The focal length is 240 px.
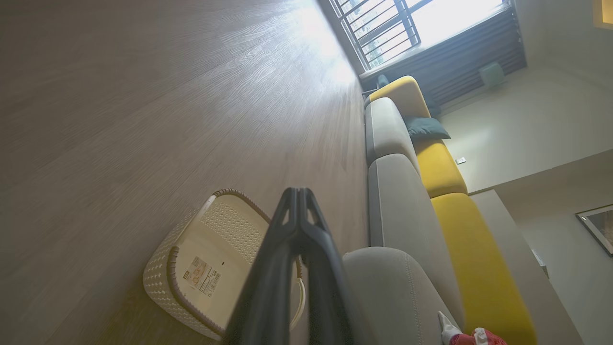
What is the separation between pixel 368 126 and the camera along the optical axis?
96.70 inches

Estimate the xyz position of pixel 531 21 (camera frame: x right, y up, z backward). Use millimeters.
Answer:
(3007, 1926, -2913)

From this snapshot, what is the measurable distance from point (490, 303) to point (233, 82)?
1756 mm

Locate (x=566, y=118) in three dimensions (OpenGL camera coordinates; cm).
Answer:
(276.6, 50.6, -232.8)

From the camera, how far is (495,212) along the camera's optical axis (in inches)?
80.77

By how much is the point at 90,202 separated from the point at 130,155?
0.402 ft

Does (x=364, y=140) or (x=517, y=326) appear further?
(x=364, y=140)

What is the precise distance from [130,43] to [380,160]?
169.9 cm

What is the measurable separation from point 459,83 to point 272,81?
3513mm

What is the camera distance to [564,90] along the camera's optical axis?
261.8 cm

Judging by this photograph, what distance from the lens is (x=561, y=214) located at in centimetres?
198.4

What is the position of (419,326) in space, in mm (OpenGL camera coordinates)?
(287, -399, -572)

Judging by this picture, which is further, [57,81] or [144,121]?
[144,121]

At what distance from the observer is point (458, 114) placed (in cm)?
335.8

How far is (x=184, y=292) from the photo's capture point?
1.523 ft

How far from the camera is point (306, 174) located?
1.104 m

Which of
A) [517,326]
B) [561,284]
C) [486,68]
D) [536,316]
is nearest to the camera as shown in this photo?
[517,326]

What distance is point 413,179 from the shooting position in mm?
1605

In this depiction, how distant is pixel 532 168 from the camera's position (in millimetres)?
2125

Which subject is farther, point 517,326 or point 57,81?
point 517,326

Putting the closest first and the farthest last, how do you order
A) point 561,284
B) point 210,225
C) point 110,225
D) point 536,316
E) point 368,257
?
point 110,225 → point 210,225 → point 368,257 → point 536,316 → point 561,284

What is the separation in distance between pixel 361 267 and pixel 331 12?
3.499 metres

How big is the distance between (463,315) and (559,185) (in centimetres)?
194.5
